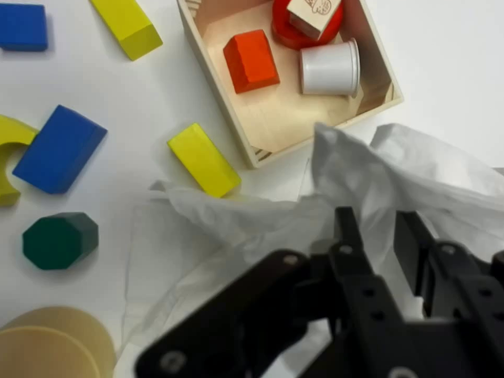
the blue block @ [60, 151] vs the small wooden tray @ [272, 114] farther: small wooden tray
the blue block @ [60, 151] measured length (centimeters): 6
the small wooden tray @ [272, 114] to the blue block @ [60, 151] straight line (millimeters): 168
